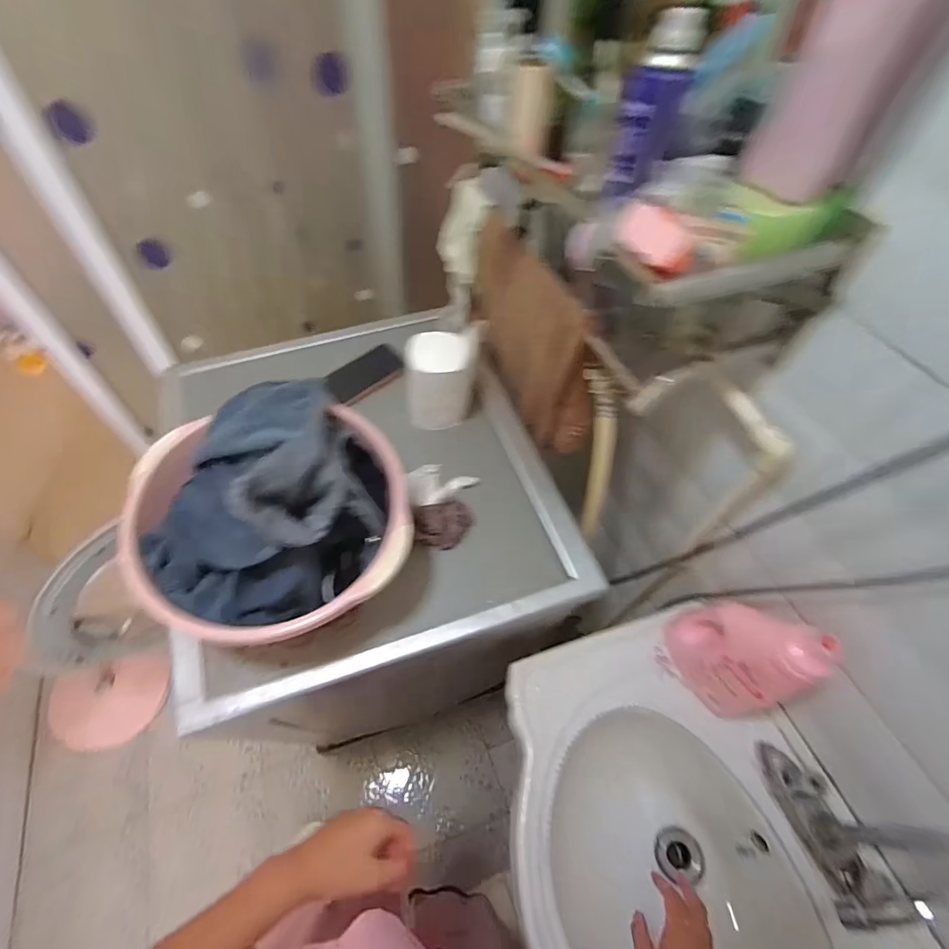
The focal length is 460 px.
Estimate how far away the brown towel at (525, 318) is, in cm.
70.8
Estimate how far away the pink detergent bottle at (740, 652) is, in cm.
58.9
